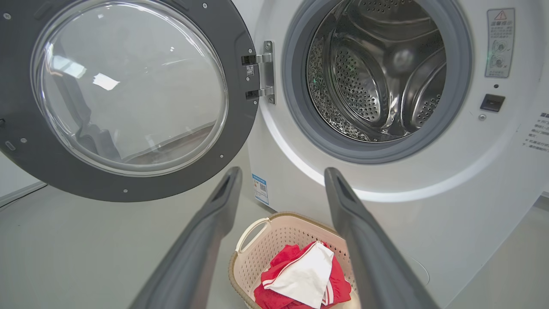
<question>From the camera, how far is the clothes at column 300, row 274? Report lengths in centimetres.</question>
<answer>41.6 cm.</answer>
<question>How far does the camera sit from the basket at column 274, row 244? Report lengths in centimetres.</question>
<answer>53.0 cm.</answer>
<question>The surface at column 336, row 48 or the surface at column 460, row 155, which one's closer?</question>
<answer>The surface at column 460, row 155.</answer>
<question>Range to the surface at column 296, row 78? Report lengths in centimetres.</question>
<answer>45.6 cm.</answer>
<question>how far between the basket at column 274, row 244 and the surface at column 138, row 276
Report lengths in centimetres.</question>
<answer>36.5 cm.</answer>
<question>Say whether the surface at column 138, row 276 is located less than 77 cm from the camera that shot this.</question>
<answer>Yes.</answer>
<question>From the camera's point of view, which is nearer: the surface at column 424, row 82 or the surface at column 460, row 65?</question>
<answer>The surface at column 460, row 65.</answer>
